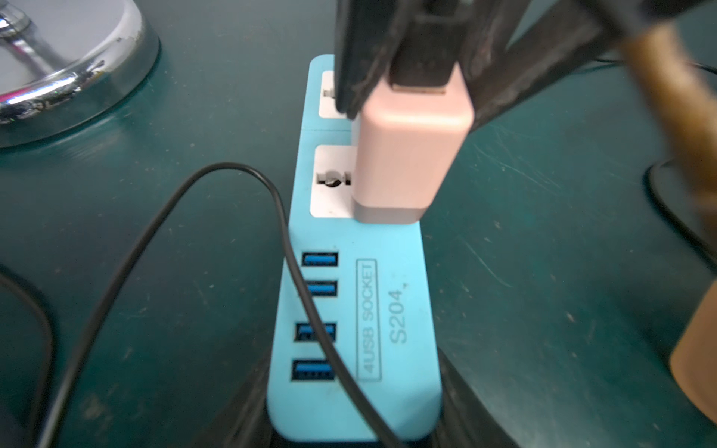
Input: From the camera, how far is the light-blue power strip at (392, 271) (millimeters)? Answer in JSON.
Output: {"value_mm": 81}
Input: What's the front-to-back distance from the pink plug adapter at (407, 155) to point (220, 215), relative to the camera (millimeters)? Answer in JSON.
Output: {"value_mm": 55}
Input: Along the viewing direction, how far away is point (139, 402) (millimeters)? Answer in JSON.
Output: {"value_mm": 88}
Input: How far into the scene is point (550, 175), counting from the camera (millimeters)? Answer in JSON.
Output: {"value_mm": 136}
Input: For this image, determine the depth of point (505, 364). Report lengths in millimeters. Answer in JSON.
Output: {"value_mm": 95}
